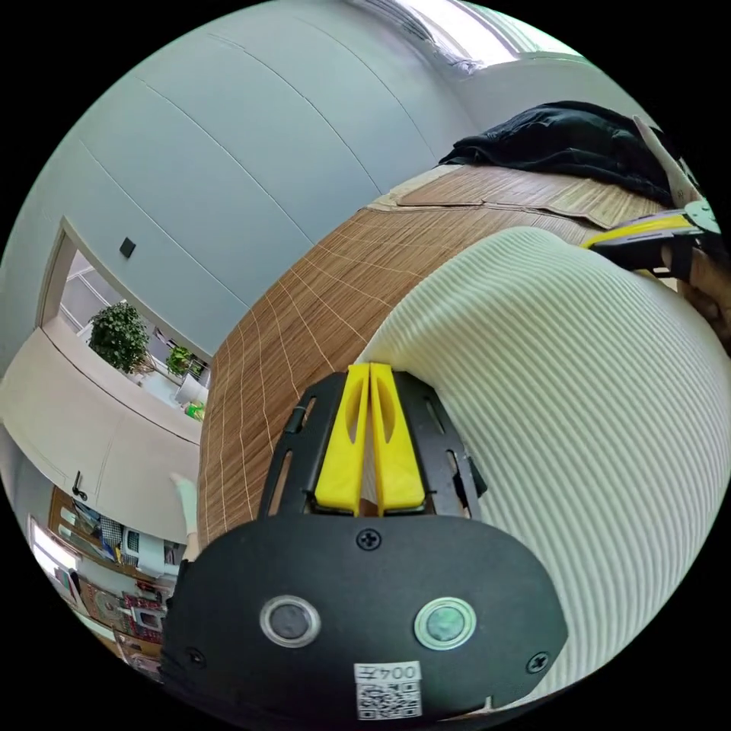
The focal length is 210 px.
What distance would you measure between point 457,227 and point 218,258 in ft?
6.467

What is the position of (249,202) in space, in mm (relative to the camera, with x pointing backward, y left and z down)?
(-1304, 1030, -1449)

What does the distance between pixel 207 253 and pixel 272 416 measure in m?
1.936

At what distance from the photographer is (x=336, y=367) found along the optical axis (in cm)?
39.6

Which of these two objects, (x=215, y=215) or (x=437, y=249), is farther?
(x=215, y=215)

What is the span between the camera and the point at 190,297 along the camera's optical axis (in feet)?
4.956

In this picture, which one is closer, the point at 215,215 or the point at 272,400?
the point at 272,400

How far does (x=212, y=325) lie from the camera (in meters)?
1.741

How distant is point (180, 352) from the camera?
3.211 m

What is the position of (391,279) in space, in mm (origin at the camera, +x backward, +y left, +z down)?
(-469, -49, -217)

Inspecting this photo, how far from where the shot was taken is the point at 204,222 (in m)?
1.226

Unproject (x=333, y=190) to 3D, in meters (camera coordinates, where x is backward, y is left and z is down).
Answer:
(-1.513, 0.339, -1.644)

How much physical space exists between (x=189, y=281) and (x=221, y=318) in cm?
48.8

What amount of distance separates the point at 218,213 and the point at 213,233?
0.180 m

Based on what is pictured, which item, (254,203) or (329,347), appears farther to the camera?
(254,203)

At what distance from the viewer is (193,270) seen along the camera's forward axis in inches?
55.35

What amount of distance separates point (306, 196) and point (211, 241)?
0.925 m

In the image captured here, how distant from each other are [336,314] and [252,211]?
5.800 feet

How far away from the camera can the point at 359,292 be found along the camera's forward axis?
0.512 metres

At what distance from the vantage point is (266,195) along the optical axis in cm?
133.0

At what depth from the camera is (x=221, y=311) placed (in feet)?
5.657
